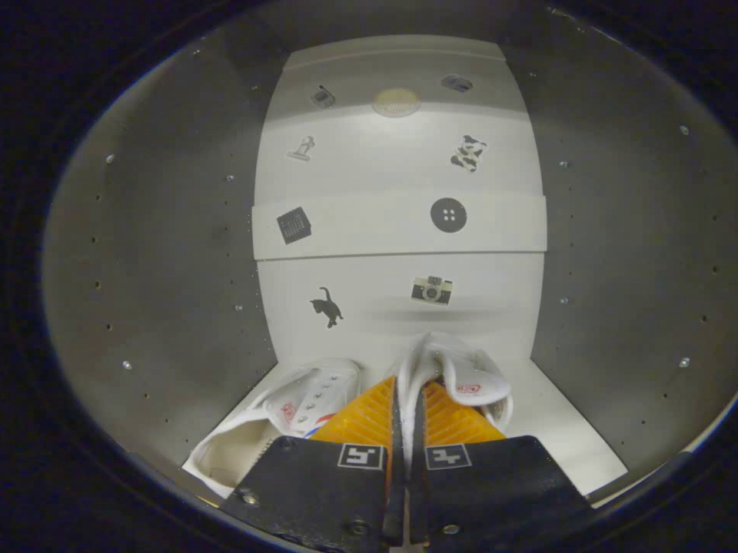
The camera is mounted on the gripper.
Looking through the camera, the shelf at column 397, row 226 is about 24 cm away.
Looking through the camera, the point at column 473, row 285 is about 24 cm away.
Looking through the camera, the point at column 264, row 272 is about 28 cm away.
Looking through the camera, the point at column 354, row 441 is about 8 cm away.
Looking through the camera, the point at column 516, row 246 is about 23 cm away.
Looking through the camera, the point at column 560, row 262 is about 20 cm away.
